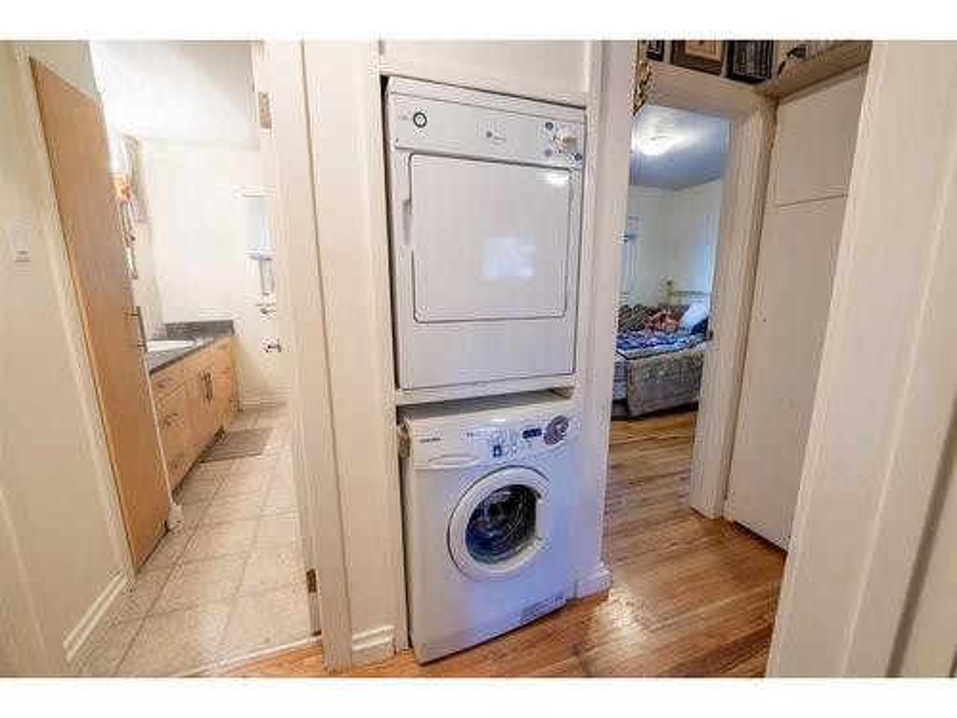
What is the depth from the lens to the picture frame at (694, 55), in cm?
165.2
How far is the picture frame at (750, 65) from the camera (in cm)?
176.8
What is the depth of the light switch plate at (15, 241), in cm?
122.2
